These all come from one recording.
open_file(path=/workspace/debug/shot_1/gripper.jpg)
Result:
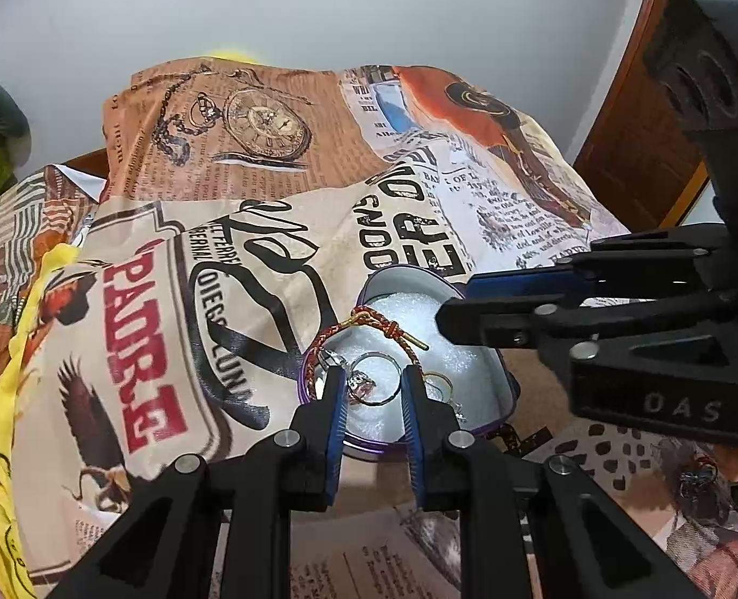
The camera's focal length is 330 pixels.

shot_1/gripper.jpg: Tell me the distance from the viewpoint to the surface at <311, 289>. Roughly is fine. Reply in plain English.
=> Looks like 188 millimeters.
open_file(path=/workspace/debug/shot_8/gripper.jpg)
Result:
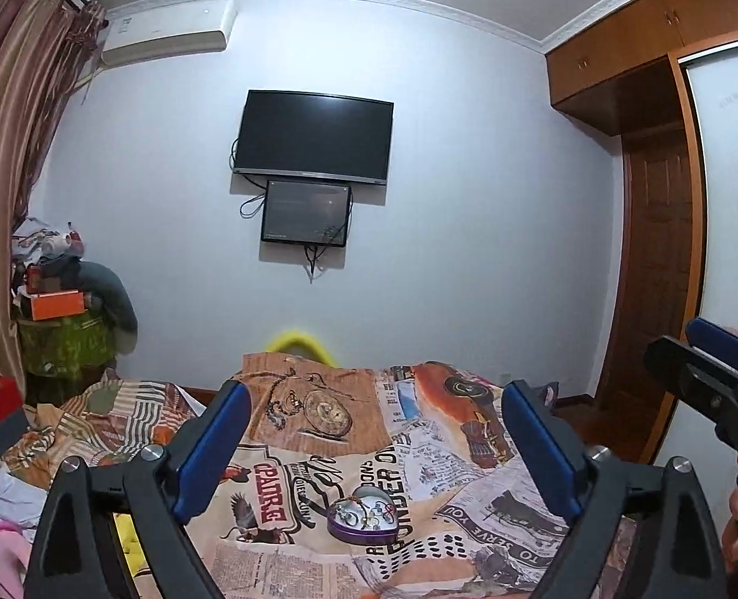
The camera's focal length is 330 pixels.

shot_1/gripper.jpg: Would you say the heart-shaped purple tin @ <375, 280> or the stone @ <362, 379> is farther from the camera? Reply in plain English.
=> The heart-shaped purple tin is further.
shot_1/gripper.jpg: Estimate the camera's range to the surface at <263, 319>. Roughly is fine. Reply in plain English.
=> The depth is 171 millimeters.
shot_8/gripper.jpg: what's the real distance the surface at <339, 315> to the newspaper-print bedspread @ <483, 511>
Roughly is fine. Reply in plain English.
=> My estimate is 1295 millimeters.
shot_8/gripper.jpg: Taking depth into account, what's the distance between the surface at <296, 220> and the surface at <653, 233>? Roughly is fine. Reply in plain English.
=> The distance is about 2140 millimeters.
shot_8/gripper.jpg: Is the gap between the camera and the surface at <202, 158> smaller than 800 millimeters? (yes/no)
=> No.
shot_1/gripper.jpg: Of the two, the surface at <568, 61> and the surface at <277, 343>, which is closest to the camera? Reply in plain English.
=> The nearer one is the surface at <277, 343>.
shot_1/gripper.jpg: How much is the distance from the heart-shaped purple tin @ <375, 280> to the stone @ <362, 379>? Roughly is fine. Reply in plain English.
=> Close to 54 millimeters.
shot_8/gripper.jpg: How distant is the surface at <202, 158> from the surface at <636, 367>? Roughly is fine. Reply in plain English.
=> They're about 2809 millimeters apart.
